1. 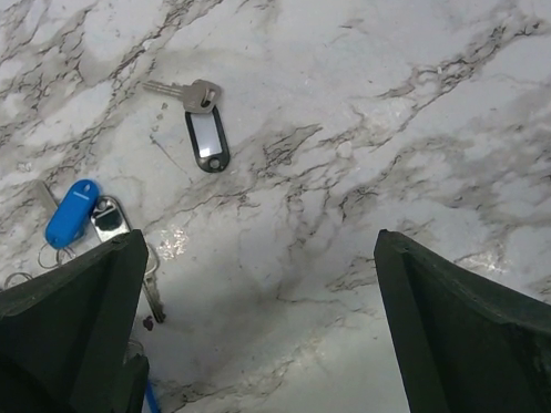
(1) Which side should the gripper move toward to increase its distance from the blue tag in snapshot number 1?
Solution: right
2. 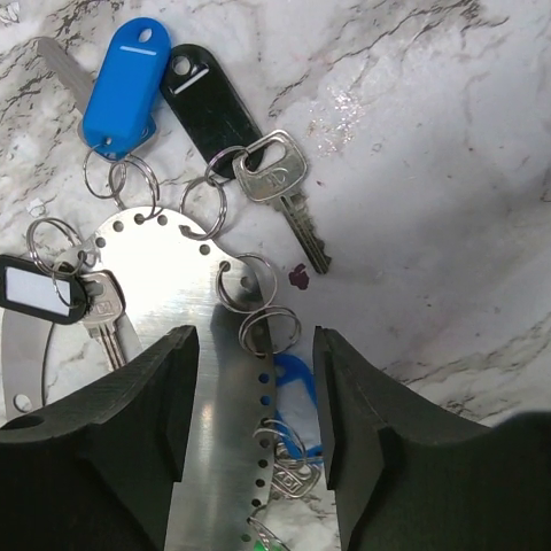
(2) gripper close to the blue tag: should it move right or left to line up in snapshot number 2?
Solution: left
